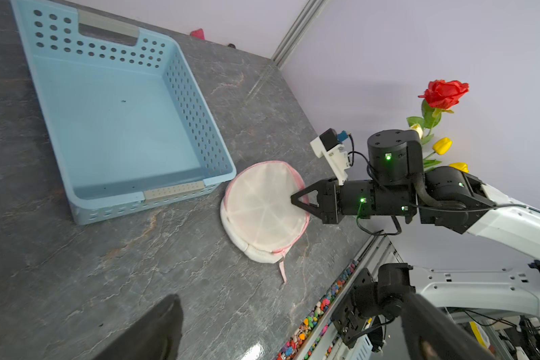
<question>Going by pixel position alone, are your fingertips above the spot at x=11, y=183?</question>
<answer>no</answer>
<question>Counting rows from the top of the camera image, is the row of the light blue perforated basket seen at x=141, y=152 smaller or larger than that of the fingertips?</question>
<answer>smaller</answer>
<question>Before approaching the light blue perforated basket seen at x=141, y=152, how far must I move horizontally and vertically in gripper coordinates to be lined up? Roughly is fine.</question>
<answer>left by 246 mm / down by 48 mm</answer>
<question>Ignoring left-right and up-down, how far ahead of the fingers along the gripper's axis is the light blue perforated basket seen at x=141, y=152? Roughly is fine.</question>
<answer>294 mm</answer>
